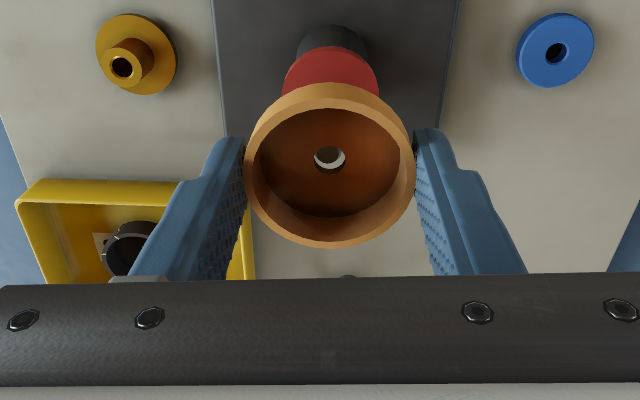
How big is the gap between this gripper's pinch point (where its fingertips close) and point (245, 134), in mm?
132

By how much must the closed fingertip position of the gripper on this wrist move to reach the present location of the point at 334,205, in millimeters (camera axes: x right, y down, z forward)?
(2, 17, 9)

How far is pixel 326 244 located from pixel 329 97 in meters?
0.05

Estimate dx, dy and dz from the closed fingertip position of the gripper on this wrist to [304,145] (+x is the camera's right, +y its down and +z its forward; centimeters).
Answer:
(-0.9, -0.4, -0.4)

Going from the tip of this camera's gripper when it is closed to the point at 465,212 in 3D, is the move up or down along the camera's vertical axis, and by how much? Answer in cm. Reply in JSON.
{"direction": "down", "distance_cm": 1.8}

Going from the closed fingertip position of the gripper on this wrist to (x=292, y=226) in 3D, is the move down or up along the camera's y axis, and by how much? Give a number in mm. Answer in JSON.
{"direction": "down", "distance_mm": 24}

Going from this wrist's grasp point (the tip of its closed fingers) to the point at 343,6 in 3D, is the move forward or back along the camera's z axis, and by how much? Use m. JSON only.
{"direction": "forward", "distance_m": 0.079}

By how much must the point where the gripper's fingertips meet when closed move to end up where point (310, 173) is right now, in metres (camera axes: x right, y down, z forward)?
(-0.007, 0.005, 0.002)

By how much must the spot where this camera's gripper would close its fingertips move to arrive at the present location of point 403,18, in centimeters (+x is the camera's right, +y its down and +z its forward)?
(4.0, -8.0, 8.1)

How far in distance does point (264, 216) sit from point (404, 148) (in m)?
0.05

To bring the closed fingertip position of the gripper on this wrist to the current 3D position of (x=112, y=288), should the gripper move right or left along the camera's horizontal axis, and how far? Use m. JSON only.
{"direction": "left", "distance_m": 0.039}

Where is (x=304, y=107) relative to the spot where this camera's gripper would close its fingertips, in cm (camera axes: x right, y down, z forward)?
(-0.8, -1.2, -2.6)

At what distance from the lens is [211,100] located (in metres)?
0.29

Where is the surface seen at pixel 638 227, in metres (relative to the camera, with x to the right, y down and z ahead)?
(0.237, 0.020, 0.347)

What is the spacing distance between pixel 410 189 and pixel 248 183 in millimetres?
53

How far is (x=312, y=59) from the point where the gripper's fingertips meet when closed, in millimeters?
59

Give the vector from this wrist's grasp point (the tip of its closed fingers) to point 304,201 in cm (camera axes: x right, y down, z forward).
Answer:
(-0.9, 1.5, 0.9)

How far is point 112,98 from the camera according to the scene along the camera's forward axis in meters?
0.29

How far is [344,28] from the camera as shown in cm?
24.6

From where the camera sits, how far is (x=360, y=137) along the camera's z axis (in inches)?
6.19
